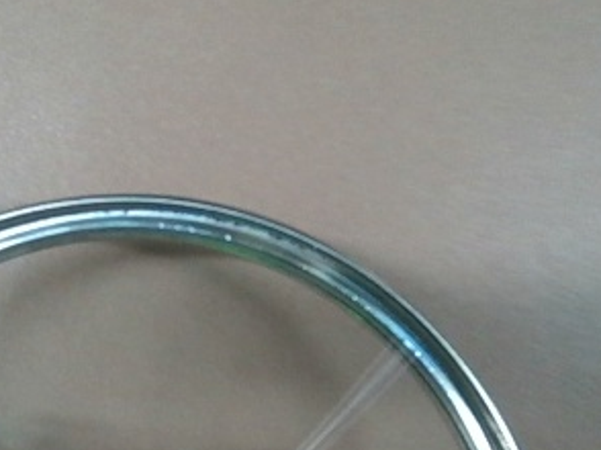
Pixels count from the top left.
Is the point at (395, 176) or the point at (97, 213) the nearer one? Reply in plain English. The point at (97, 213), it seems.
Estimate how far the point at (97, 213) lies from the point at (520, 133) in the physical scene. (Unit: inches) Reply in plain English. It's about 4.4 inches.
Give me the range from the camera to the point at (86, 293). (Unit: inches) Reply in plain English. 7.7 inches.
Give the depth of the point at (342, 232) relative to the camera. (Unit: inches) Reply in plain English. Roughly 8.3 inches from the viewpoint.
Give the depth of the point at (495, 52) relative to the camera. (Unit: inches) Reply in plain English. I'd say 8.6 inches.
